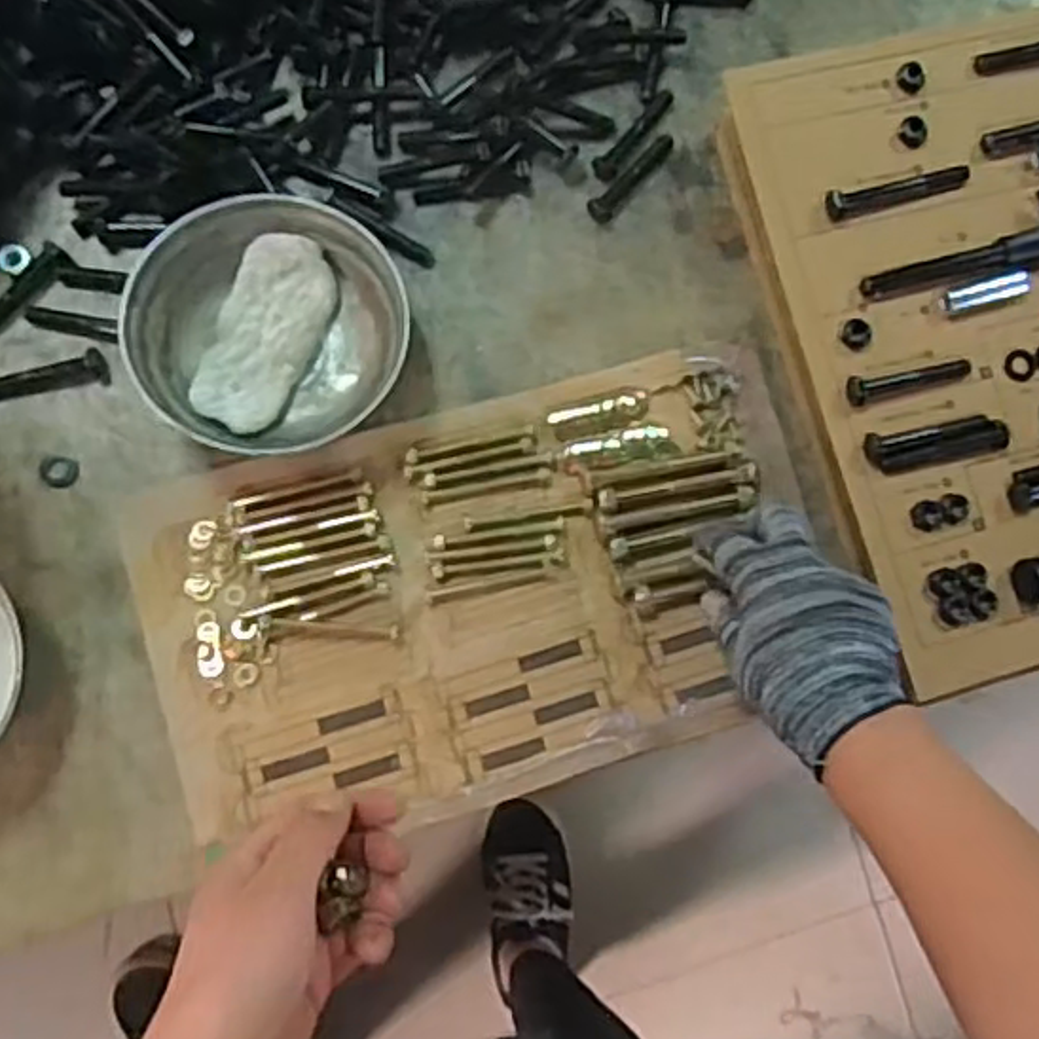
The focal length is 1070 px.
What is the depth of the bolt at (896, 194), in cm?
64.0
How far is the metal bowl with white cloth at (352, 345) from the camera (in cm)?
59.3
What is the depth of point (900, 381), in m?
0.620
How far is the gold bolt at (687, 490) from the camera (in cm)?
62.6
